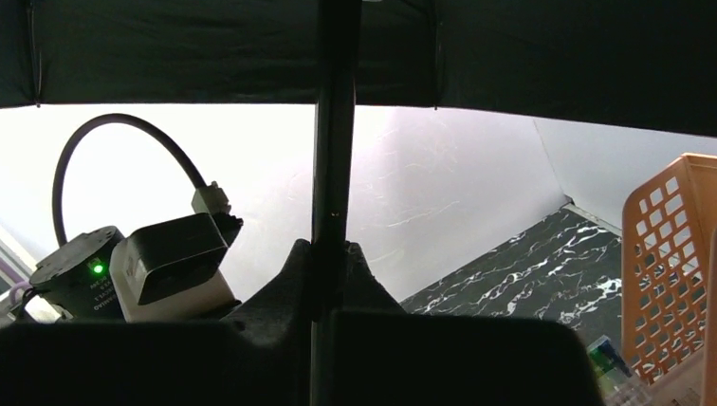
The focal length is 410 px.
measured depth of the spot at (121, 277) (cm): 20.9
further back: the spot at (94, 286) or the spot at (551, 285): spot at (551, 285)
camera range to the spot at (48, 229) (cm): 80.0
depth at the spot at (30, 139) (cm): 74.3
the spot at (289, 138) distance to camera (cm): 80.7
